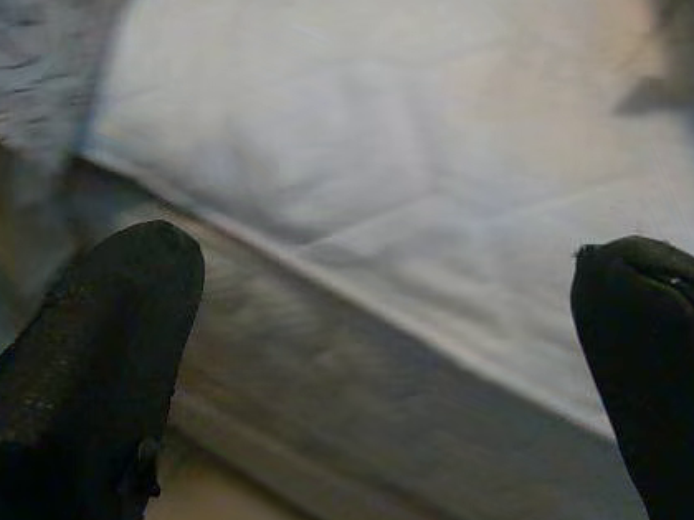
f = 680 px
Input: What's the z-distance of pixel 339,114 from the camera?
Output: The camera is 400 mm from pixel 339,114.
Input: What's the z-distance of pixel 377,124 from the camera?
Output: The camera is 391 mm from pixel 377,124.
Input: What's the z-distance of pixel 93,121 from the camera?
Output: The camera is 447 mm from pixel 93,121.
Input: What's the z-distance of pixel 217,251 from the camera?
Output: The camera is 459 mm from pixel 217,251.
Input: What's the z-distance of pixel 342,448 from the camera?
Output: The camera is 557 mm from pixel 342,448.
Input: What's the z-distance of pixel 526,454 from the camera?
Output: The camera is 418 mm from pixel 526,454.
